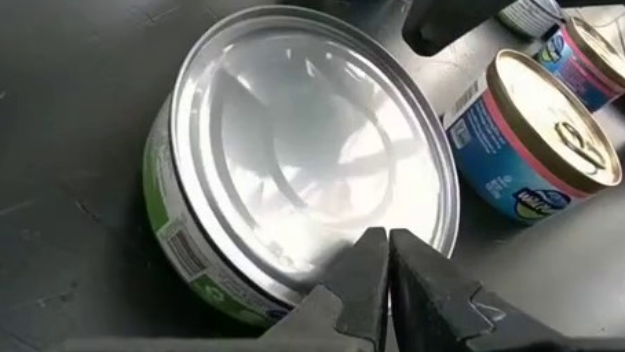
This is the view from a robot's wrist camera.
I need to know if the spot at (372, 312) is closer than 40 millimetres to the camera. Yes or no?
No.
I need the depth offset of the spot at (124, 160) relative to the spot at (322, 321), please. Report lengths in millimetres. Roughly is fine.
Subtracting the depth of the spot at (322, 321) from that of the spot at (124, 160) gives 67 millimetres.
distance from camera to the spot at (596, 36), in millimetres? Roughly is fine.
Along the camera's viewing axis, the spot at (596, 36) is 374 millimetres out.
